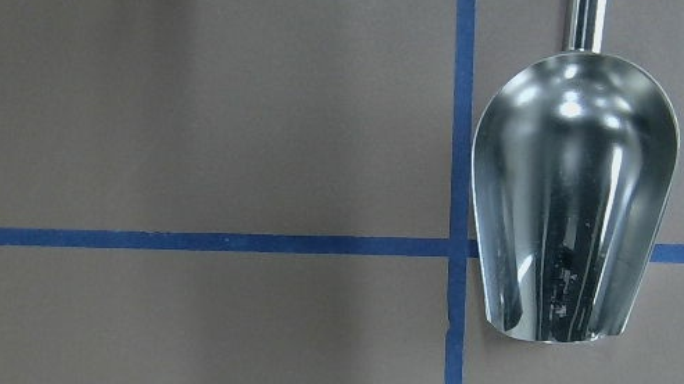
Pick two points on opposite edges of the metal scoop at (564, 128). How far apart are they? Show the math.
Real size ~ 9.4 cm
Endpoints: (485, 112), (677, 153)
Size in pixels = sqrt((677 - 485)**2 + (153 - 112)**2) = 196 px
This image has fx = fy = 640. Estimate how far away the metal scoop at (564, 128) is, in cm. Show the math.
Distance = focal length * real size / size in pixels = 640 * 9.4 / 196 = 30.7 cm
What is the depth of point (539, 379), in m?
0.350
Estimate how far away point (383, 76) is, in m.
0.350
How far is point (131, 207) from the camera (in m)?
0.358
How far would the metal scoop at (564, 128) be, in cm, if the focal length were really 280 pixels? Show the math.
Distance = focal length * real size / size in pixels = 280 * 9.4 / 196 = 13.4 cm
